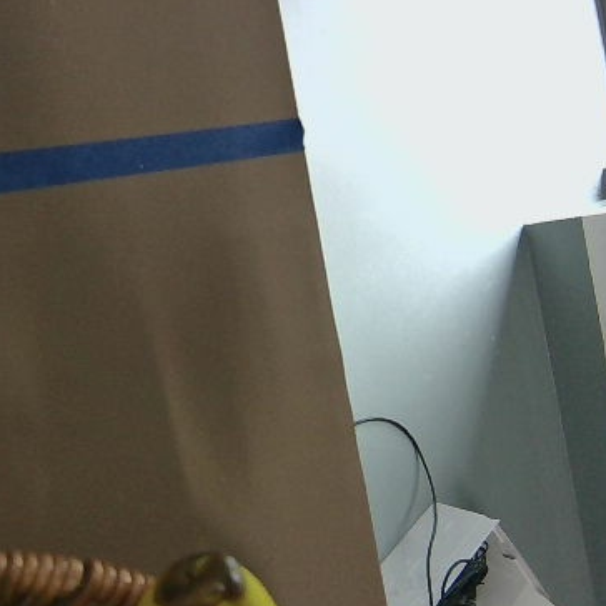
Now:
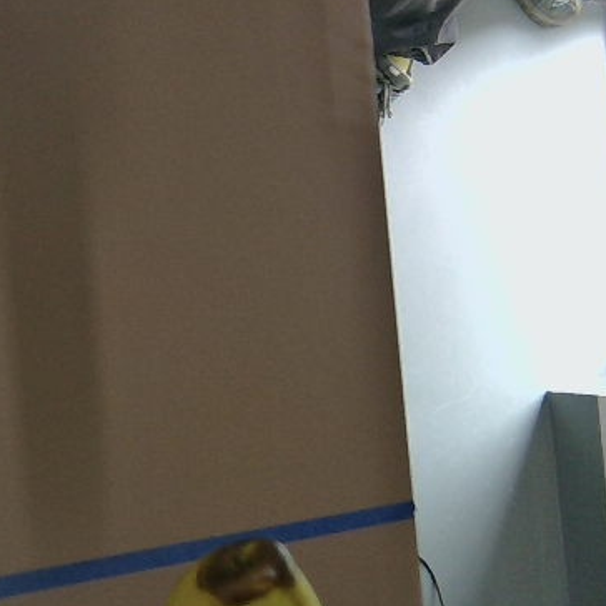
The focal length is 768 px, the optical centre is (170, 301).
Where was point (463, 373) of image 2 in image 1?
[430, 211]
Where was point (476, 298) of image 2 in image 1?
[437, 124]
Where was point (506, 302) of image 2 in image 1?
[471, 126]
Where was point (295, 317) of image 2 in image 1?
out of view
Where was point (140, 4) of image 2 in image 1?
out of view
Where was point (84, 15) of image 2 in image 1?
out of view
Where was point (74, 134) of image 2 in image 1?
out of view
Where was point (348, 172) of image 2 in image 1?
out of view
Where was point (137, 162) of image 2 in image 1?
out of view
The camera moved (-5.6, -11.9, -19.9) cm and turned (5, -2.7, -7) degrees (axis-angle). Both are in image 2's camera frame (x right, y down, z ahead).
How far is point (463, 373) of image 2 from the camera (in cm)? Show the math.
Same point in image 1: (430, 211)
Lens distortion: small
Without the rotation = (430, 211) rotated by (-5, 2.7, 7) degrees = (475, 312)
Disparity in y = 312 − 373 = -61 px
Pixels from centre = 312 − 301 = 11 px
Depth = (focal length × move down − pixels from centre × move ahead) ÷ disparity = (768 × (-11.9) − 11 × (-19.9)) ÷ (-61) = (-9139.2 − (-218.9)) ÷ (-61) = -8920.3 ÷ (-61) = 146.2 cm
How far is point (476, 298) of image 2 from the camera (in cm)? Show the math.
Same point in image 1: (437, 124)
Lens distortion: small
Without the rotation = (437, 124) rotated by (-5, 2.7, 7) degrees = (490, 227)
Disparity in y = 227 − 298 = -71 px
Pixels from centre = 227 − 301 = -74 px
Depth = (focal length × move down − pixels from centre × move ahead) ÷ disparity = (768 × (-11.9) − (-74) × (-19.9)) ÷ (-71) = (-9139.2 − 1472.6) ÷ (-71) = -10611.8 ÷ (-71) = 149.5 cm
